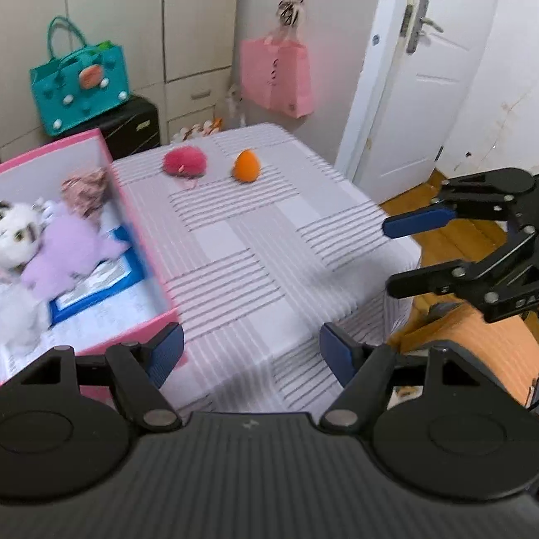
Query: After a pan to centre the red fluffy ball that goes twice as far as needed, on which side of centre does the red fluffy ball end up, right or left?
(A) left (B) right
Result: (B)
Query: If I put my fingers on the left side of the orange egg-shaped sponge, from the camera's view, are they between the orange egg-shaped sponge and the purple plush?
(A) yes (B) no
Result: (A)
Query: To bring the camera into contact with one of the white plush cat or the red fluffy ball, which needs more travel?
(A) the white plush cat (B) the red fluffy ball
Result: (B)
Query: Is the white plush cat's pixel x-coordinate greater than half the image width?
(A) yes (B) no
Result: (B)
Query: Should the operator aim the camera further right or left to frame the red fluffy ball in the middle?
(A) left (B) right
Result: (A)
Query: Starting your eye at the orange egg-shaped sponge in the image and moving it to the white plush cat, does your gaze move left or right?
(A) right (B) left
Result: (B)
